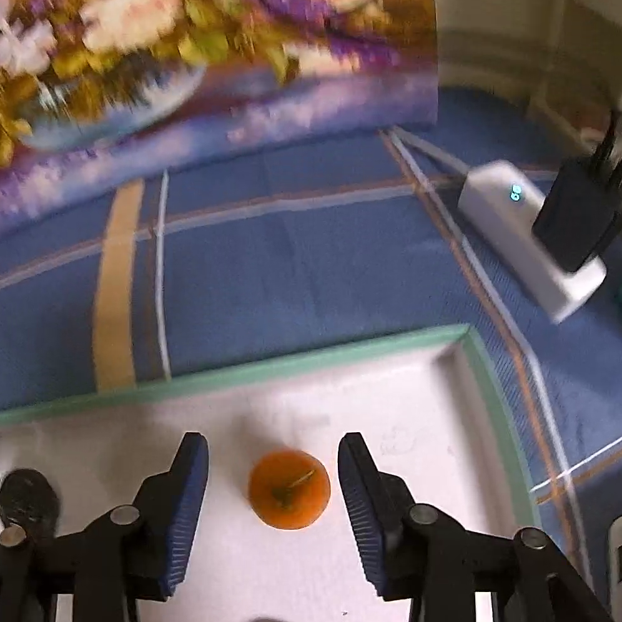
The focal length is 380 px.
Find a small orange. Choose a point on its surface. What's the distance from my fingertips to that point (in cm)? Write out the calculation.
Where the fingertips would meet: pixel (273, 449), depth ~ 12.9 cm
Small orange: pixel (287, 486), depth ~ 14.6 cm
Forward = object depth - fingertip depth = 14.6 - 12.9 = 1.7 cm
Right of the fingertips ~ 0.6 cm
Down from the fingertips ~ 2.1 cm
Straight-line distance = sqrt(forward**2 + right**2 + down**2) = sqrt(1.7**2 + 0.6**2 + 2.1**2) = 2.8 cm
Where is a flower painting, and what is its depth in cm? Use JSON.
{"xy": [2, 69], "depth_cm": 18.8}
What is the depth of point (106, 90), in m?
0.232
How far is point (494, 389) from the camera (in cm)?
15.5
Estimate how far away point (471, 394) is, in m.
0.173
